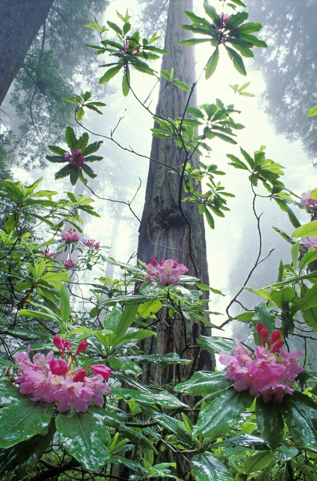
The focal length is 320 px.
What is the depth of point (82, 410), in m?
0.51
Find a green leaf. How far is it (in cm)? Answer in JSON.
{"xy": [148, 397], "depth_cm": 56.7}
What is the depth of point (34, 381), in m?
0.51
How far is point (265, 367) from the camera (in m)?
0.52
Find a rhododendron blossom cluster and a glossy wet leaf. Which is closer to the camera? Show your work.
Rhododendron blossom cluster: at (61, 378), depth: about 52.2 cm
Glossy wet leaf: at (83, 438), depth: about 45.1 cm
Depths: 45.1 < 52.2
Closer to the camera: glossy wet leaf
